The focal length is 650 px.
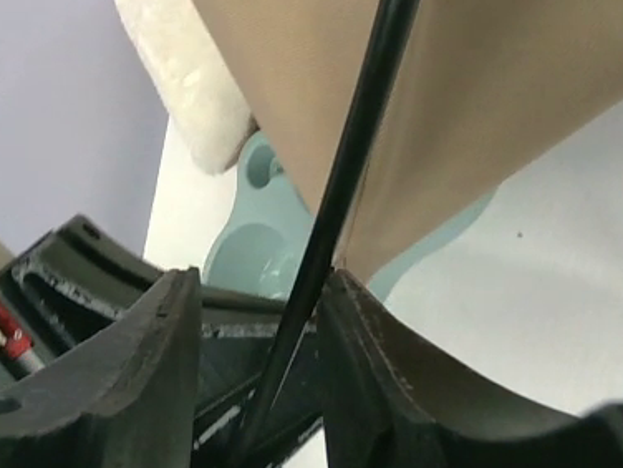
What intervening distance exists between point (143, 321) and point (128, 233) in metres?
0.68

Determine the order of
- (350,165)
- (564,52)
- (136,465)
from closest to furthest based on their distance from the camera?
1. (136,465)
2. (350,165)
3. (564,52)

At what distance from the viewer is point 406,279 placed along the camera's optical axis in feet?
1.49

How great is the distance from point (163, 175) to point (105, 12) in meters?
0.19

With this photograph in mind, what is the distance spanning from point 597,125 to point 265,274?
26.9 cm

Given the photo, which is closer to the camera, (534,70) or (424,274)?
(534,70)

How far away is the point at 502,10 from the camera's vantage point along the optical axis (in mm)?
166

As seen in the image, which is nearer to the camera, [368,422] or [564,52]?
[368,422]

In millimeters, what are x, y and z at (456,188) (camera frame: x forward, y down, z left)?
(206, -14, -45)

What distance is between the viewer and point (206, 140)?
49.0 cm

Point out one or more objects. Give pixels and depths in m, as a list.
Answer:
- thin pole [380,48]: 0.133 m

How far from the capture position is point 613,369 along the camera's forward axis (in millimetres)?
354

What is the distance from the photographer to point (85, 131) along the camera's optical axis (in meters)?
0.69

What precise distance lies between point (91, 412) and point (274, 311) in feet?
0.47

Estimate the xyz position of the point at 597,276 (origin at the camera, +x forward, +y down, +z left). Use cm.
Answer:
(36.3, 2.3, -15.5)

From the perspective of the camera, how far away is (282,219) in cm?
46.5

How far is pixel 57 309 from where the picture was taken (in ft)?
0.58

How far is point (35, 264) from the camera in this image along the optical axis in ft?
0.57
